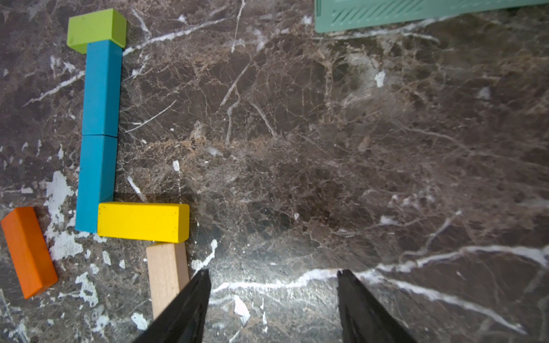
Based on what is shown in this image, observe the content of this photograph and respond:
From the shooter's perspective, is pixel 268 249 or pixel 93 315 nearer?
pixel 268 249

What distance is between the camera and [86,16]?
198mm

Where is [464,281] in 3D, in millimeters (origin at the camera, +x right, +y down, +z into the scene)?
(131, 70, 131)

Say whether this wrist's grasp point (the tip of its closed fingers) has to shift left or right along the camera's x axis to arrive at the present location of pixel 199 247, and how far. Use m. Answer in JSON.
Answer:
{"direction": "left", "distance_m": 0.067}

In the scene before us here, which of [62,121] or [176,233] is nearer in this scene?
[176,233]

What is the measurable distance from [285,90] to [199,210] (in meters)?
0.126

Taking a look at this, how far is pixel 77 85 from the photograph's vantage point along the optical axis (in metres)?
0.218

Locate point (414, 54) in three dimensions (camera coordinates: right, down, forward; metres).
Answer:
(0.106, -0.082, 0.143)

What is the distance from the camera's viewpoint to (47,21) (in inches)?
9.21

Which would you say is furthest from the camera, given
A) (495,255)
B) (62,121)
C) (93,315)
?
(62,121)

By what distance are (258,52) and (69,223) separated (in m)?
0.265

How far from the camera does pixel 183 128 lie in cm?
18.5

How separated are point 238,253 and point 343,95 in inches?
5.94

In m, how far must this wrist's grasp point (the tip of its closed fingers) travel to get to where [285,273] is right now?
0.069

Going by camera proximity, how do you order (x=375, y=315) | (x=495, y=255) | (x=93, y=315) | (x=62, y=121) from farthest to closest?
1. (x=62, y=121)
2. (x=93, y=315)
3. (x=495, y=255)
4. (x=375, y=315)

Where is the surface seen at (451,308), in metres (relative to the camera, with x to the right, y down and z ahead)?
(0.123, 0.088, 0.132)

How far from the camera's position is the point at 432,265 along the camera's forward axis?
13.5cm

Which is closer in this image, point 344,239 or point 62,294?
point 344,239

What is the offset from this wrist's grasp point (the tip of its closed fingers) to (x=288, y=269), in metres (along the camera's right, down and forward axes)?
(0.012, 0.024, 0.062)

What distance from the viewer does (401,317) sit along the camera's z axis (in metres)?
0.138

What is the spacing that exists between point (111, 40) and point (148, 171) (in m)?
0.128

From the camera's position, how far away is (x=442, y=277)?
134 mm

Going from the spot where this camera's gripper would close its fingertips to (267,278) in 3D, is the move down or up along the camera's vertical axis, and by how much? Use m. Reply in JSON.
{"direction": "down", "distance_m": 0.033}

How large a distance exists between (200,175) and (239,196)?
0.042 m

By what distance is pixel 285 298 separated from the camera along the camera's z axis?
157 millimetres

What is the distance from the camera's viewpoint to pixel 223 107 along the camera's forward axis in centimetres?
17.6

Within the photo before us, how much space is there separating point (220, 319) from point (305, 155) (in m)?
0.153
